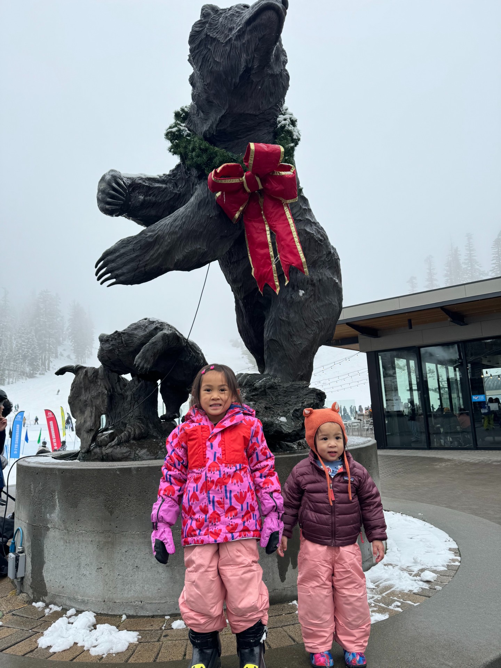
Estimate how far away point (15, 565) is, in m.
2.69
